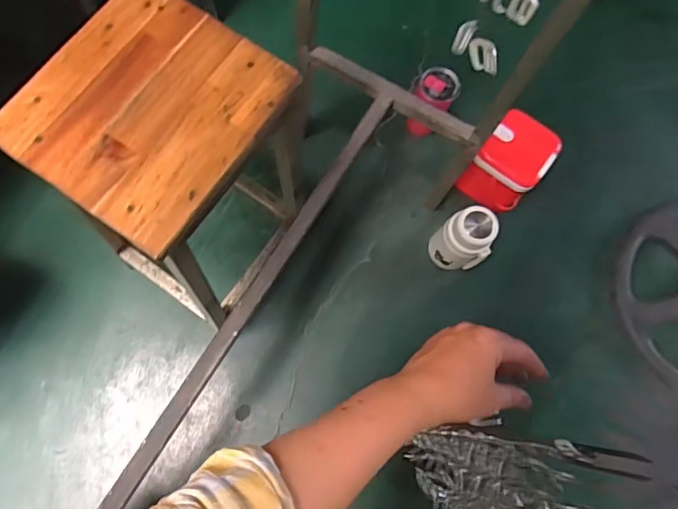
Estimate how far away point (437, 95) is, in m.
1.20
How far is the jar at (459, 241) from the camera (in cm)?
113.8
